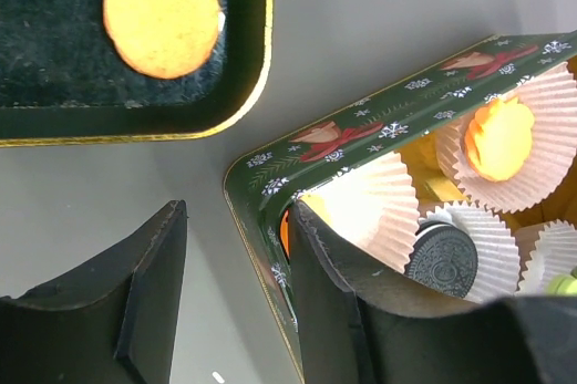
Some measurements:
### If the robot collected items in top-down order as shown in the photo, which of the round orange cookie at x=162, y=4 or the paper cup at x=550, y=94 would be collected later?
the paper cup

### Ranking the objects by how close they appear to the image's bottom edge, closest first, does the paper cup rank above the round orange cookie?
yes

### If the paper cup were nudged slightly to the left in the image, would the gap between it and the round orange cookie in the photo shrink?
yes

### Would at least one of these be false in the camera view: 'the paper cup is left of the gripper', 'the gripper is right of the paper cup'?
yes

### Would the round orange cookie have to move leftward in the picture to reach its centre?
no

